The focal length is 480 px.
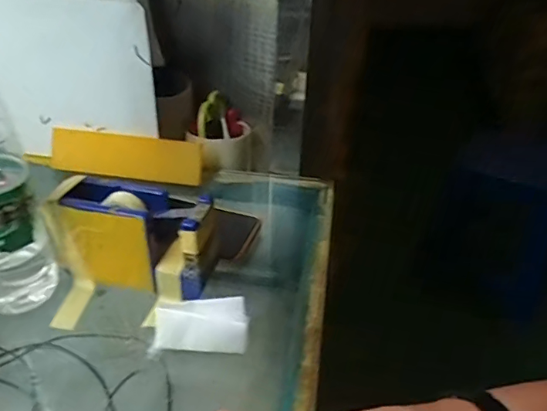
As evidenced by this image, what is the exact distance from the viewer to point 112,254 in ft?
1.293

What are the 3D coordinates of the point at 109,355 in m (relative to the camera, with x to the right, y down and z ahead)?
(-0.193, 0.176, 0.560)

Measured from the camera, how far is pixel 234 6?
594mm

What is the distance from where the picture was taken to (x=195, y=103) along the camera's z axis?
2.179 feet

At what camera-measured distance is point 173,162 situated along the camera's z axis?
1.903 feet

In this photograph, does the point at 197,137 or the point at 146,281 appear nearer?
the point at 146,281

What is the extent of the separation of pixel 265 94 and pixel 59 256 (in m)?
0.333

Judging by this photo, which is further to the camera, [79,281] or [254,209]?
[254,209]

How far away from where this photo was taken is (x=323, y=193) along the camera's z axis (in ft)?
1.856

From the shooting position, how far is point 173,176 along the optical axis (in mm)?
593

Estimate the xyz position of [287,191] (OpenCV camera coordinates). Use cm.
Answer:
(1.6, -1.6, 57.8)

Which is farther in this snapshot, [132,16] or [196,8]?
[196,8]

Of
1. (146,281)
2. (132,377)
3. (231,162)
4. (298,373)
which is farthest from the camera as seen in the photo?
(231,162)

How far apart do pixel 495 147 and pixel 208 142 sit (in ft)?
3.124

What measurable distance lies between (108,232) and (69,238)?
0.040 meters

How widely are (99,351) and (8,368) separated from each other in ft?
0.312

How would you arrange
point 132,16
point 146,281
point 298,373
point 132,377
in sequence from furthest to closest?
1. point 132,377
2. point 132,16
3. point 146,281
4. point 298,373

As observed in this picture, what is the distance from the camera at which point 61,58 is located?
53.2cm

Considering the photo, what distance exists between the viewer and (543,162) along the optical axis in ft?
4.205

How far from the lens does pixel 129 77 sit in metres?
0.534

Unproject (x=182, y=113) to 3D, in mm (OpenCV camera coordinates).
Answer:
(-121, -122, 635)

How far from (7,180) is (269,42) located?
0.336 metres
